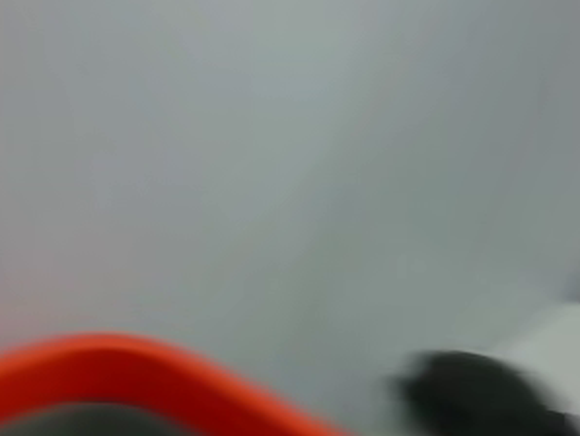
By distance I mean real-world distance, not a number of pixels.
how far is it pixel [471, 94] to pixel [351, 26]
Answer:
Around 5.7 in, point to point.
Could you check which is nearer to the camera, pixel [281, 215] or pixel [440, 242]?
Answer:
Pixel [281, 215] is closest.
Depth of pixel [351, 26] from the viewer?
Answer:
Estimated at 19.4 in.
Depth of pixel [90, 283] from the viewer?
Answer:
I'd estimate 16.9 in.
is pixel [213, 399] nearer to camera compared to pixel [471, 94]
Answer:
Yep
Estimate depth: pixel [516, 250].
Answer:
30.9 in.
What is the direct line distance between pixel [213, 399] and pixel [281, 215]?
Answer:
~5.4 in
